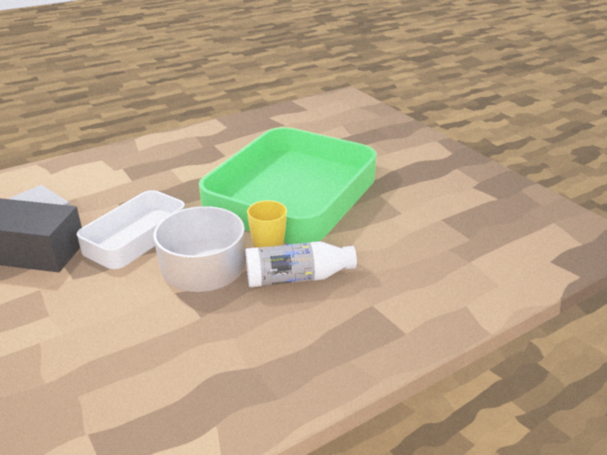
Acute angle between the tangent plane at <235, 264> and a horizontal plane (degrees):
88
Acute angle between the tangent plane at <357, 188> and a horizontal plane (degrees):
90
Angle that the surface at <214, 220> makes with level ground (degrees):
89
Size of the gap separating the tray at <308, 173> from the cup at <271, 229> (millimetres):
11
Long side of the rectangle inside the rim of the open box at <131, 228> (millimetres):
146
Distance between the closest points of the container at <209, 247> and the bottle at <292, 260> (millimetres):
4
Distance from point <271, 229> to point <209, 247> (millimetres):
113
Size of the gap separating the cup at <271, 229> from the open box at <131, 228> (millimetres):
127
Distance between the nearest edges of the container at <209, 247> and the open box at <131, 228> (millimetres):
29
